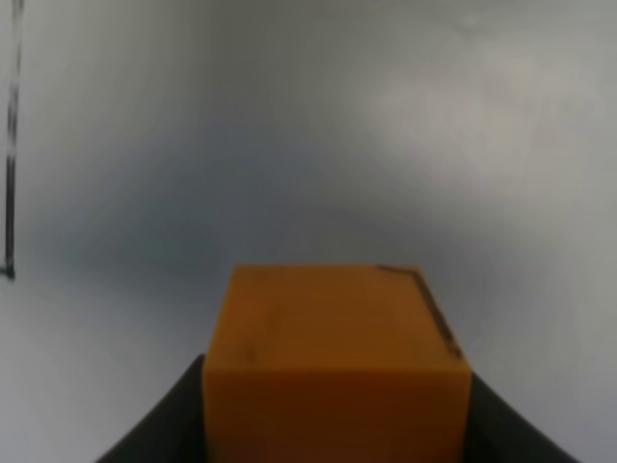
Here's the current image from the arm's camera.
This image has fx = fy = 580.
Prompt: Estimate the real-world distance between the surface at (x=188, y=233) and the orange cube located at (x=337, y=367).
A: 11.2 cm
B: 6.2 cm
C: 20.4 cm
D: 3.4 cm
Response: A

Prompt: What depth would a depth sensor at the camera report for the orange cube located at (x=337, y=367)?
A: 16.3 cm
B: 8.8 cm
Response: B

Prompt: distance from camera to the surface at (x=188, y=233)?
A: 9.5 cm
B: 4.7 cm
C: 37.9 cm
D: 19.0 cm
Response: D

Prompt: How far away from the viewer does the surface at (x=17, y=199) sit?
A: 30.5 cm
B: 11.8 cm
C: 18.9 cm
D: 49.1 cm
Response: C

Prompt: i need the depth for the surface at (x=177, y=305)
A: 19.5 cm
B: 8.9 cm
Response: A

Prompt: Camera distance of the surface at (x=477, y=69)?
A: 7.9 cm
B: 17.2 cm
Response: B

